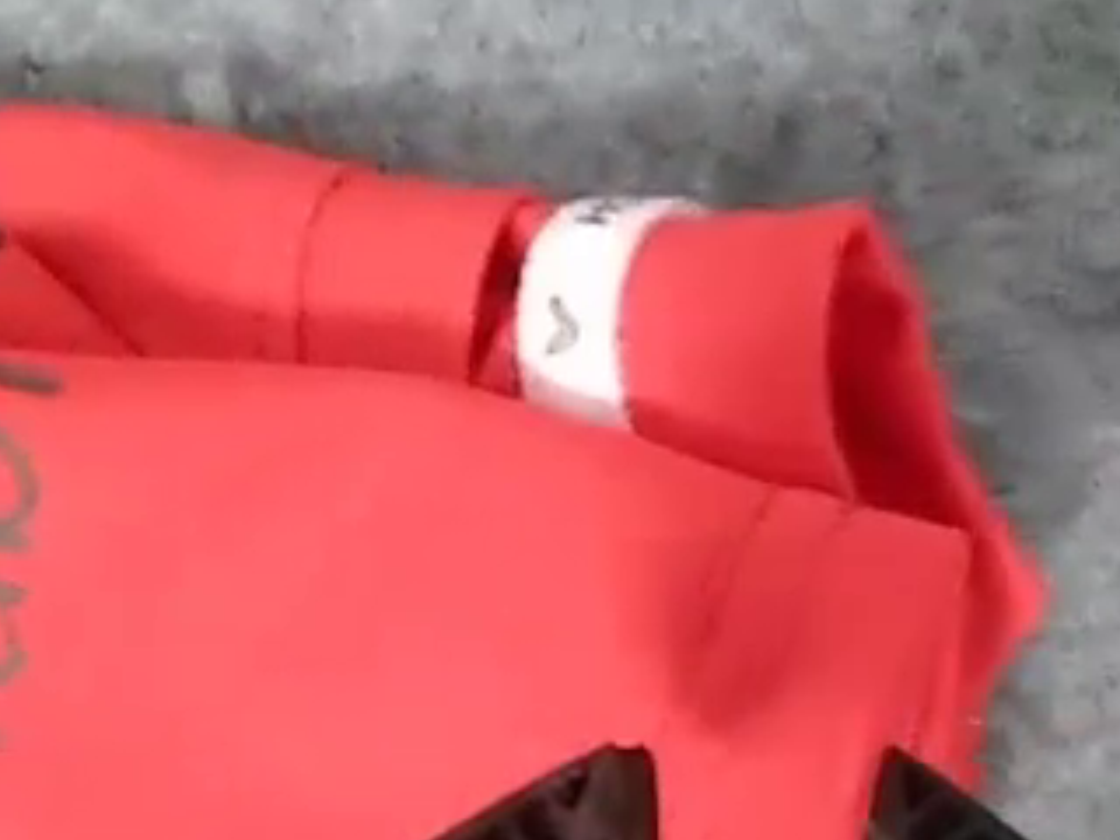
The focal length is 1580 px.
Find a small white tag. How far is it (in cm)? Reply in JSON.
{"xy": [572, 302], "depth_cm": 14.7}
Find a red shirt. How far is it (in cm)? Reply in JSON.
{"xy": [204, 677], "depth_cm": 15.6}
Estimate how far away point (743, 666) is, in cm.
15.0
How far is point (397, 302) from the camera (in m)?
0.154
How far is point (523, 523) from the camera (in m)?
0.149
